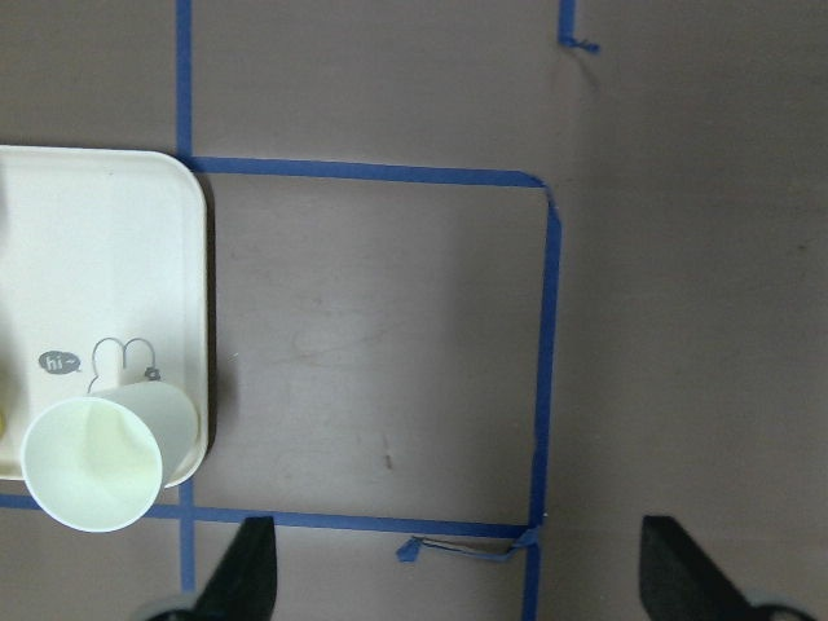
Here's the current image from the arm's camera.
Input: How far from the tips of my gripper is the cup seen at [101, 452]?
Output: About 31.9 cm.
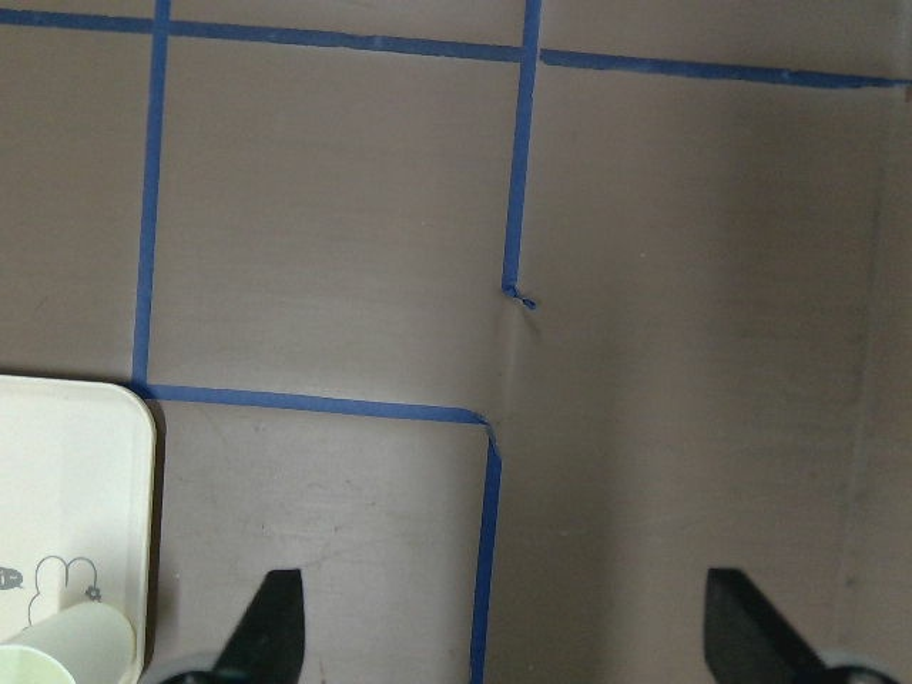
Input: How far from the tips of my gripper is the cup seen at [83, 644]?
Output: About 35.5 cm.
